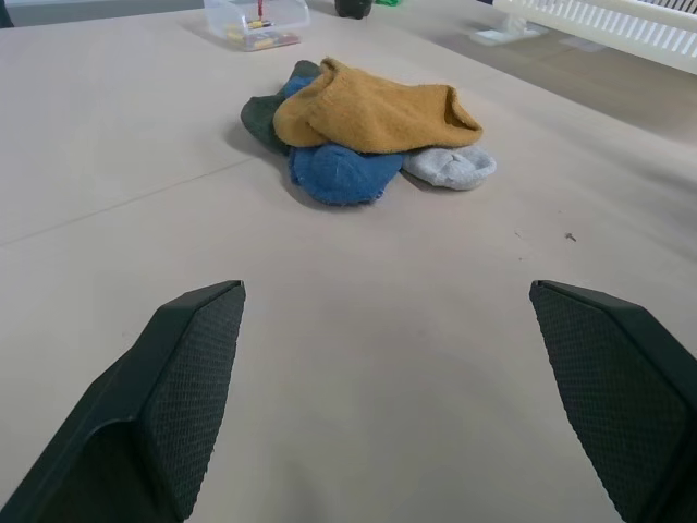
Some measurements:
viewer distance to the spot at (592, 378) - 78 mm
the spot at (621, 378) depth from viewpoint - 69 mm
the spot at (99, 221) camera distance - 261 mm
camera-nearest of the spot at (183, 50) and the spot at (437, 328) - the spot at (437, 328)
depth to the spot at (148, 485) - 62 mm
range to the spot at (216, 20) - 528 mm
the spot at (183, 50) → the spot at (592, 378) length - 539 mm
range the spot at (621, 378) to the spot at (216, 20) - 597 mm
